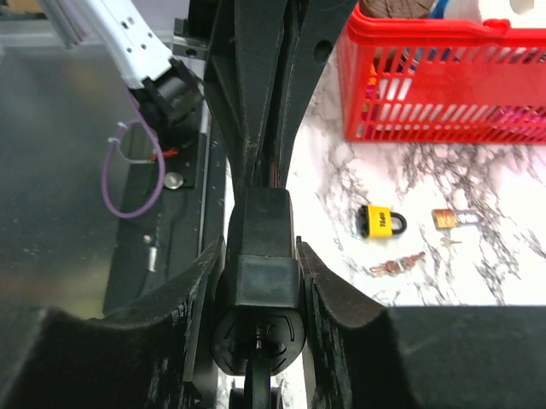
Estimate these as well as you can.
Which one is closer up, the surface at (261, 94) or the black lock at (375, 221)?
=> the surface at (261, 94)
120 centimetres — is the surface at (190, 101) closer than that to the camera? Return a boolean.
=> true
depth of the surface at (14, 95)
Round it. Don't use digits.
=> sixty-three centimetres
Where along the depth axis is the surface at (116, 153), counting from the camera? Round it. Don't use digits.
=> fifty-six centimetres
